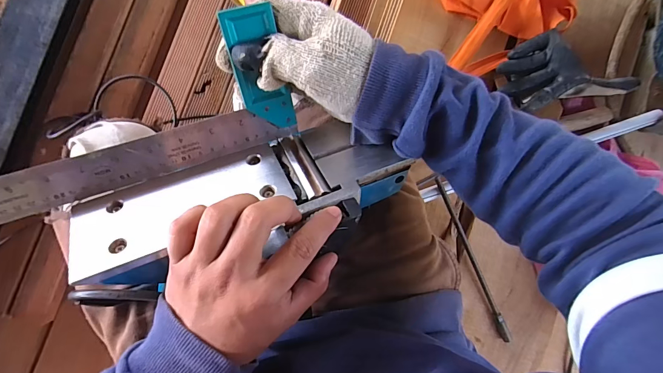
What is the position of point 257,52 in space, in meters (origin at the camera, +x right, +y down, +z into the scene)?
(-0.055, -0.100, 0.264)

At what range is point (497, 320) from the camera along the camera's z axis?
551mm

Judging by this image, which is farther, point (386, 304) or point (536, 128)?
point (386, 304)

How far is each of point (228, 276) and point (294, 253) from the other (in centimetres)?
4.4

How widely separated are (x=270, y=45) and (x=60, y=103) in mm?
721

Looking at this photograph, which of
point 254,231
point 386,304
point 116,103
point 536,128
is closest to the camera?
point 254,231

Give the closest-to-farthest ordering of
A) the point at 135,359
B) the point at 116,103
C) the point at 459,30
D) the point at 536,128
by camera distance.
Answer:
the point at 135,359, the point at 536,128, the point at 459,30, the point at 116,103

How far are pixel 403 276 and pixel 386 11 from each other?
463mm

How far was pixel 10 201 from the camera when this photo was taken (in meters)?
0.27

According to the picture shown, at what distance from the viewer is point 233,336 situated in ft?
0.76

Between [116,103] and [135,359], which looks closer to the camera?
[135,359]

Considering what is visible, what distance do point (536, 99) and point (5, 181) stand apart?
2.040 feet

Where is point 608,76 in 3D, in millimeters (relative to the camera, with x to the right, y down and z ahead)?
(428, -170, 550)

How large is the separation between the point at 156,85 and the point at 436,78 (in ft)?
2.27

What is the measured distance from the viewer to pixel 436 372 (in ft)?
0.90

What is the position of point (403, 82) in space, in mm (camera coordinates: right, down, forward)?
(54, -78, 267)

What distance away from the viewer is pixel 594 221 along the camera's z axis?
0.844 feet

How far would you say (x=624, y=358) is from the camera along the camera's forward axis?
21.0cm

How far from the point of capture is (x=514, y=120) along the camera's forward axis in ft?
0.90

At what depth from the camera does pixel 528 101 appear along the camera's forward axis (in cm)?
52.8

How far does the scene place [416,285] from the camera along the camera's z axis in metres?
0.37

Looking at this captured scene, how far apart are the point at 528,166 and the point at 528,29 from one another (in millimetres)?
399

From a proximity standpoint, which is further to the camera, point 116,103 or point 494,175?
point 116,103
